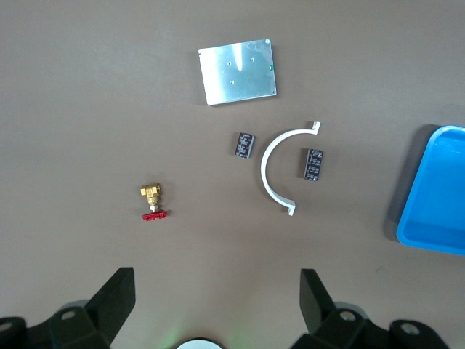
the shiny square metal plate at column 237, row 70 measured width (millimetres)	129
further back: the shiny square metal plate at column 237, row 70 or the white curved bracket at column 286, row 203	white curved bracket
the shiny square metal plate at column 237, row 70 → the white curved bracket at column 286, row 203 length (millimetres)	279
